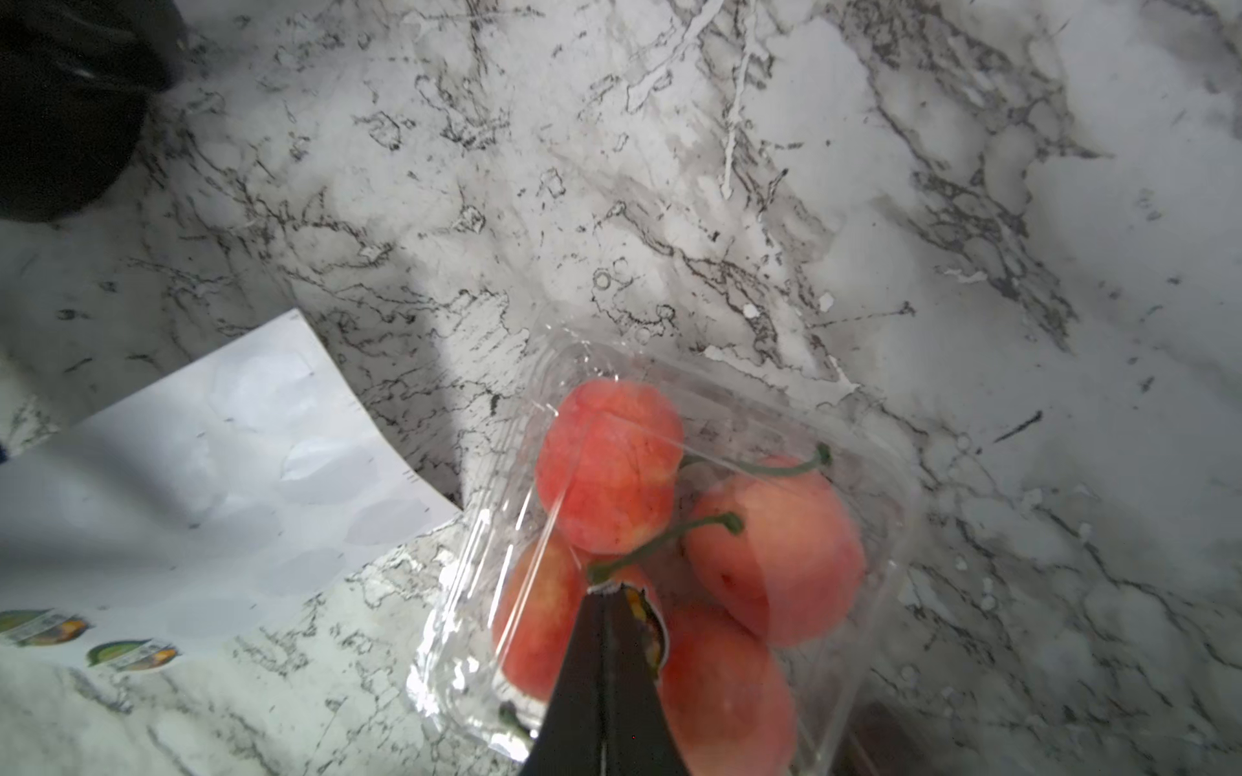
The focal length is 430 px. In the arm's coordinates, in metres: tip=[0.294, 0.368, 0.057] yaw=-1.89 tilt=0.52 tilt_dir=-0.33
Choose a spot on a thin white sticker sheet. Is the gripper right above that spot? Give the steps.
Thin white sticker sheet: pixel (235, 513)
Where the gripper would land: (607, 551)
Offset right in the picture: about -0.120 m
Offset up in the picture: about 0.011 m
Picture right, in the arm's axes = (cos(yaw), sin(yaw)) = (cos(-1.89), sin(-1.89)) = (-0.314, -0.949)
Picture up, in the arm's axes = (-sin(yaw), cos(yaw)) = (0.949, -0.314)
Move = offset right * picture right + offset up * picture up = -0.120 * (-0.314, -0.949) + 0.011 * (0.949, -0.314) = (0.048, 0.110) m
New position = tip + move = (0.294, 0.368) + (0.048, 0.110) = (0.342, 0.478) m
Distance to move = sqrt(0.048^2 + 0.110^2) = 0.120 m
Lined up (within 0.02 m)? 0.120 >= 0.02, so no
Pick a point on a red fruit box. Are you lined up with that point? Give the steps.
Red fruit box: pixel (657, 507)
Where the gripper would land: (607, 551)
Offset right in the picture: about 0.010 m
Offset up in the picture: about 0.022 m
Picture right, in the arm's axes = (cos(yaw), sin(yaw)) = (cos(-1.89), sin(-1.89)) = (-0.314, -0.949)
Picture up, in the arm's axes = (-sin(yaw), cos(yaw)) = (0.949, -0.314)
Move = offset right * picture right + offset up * picture up = 0.010 * (-0.314, -0.949) + 0.022 * (0.949, -0.314) = (0.018, -0.016) m
New position = tip + move = (0.294, 0.368) + (0.018, -0.016) = (0.312, 0.352) m
Distance to move = sqrt(0.018^2 + (-0.016)^2) = 0.024 m
Lined up (within 0.02 m)? 0.024 >= 0.02, so no
